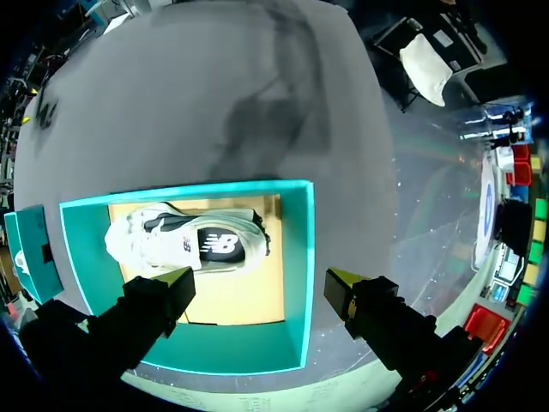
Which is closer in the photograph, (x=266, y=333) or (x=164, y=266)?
(x=164, y=266)

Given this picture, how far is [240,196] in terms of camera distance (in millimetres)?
306

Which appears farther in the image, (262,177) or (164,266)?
(262,177)

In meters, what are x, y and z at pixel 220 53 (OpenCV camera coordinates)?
(-0.100, -0.321, 0.275)

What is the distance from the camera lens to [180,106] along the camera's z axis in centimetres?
27.9

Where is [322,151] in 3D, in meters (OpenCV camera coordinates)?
(0.102, -0.101, 0.322)

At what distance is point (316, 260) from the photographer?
0.339 metres

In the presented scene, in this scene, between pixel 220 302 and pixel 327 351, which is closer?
pixel 220 302

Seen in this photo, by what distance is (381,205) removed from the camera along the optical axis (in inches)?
13.84

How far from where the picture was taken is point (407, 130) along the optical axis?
1.167 m

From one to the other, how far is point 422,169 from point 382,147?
150.1cm

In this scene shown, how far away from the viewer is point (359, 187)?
33.9 cm

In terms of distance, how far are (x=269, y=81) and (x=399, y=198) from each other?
139.9 centimetres

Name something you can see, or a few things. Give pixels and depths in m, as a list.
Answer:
- shoe (184, 241): 0.214 m

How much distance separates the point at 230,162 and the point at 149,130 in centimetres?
18.1

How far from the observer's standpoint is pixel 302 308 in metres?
0.213

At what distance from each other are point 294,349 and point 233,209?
275 millimetres

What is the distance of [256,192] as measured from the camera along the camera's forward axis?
217 mm
